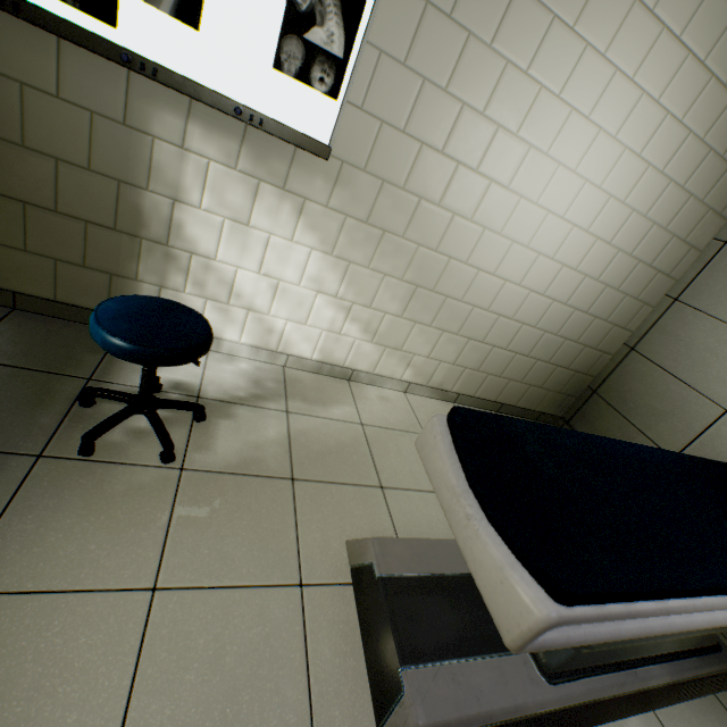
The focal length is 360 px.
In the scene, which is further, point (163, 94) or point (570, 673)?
point (163, 94)

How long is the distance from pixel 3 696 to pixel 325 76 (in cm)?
237

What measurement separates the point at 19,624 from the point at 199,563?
47cm

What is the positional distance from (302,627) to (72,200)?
218 centimetres

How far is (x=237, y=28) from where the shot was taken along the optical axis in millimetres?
1512

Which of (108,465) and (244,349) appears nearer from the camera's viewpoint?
(108,465)

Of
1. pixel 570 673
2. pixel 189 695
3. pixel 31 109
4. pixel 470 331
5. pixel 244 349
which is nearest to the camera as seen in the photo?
pixel 189 695

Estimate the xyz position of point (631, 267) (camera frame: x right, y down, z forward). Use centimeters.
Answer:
(205, -74, 279)

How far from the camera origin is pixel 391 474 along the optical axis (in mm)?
2102

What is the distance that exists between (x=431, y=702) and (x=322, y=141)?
7.50ft

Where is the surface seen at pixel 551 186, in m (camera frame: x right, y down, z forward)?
(1.19, -1.11, 2.29)

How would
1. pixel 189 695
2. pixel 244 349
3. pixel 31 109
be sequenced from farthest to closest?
pixel 244 349
pixel 31 109
pixel 189 695

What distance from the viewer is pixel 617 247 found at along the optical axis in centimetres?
266

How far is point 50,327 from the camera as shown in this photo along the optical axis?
6.50 feet

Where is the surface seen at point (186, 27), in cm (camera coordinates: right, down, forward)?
(-72, -136, 148)

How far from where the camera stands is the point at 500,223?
2.35 meters

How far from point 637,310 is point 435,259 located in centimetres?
197

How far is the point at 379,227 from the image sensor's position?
2.20 m

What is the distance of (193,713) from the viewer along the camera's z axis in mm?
994

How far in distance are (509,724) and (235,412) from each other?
1706 mm

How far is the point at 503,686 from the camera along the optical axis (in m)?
1.24

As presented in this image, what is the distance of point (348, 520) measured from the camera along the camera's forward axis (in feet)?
5.63

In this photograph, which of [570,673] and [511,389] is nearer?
[570,673]
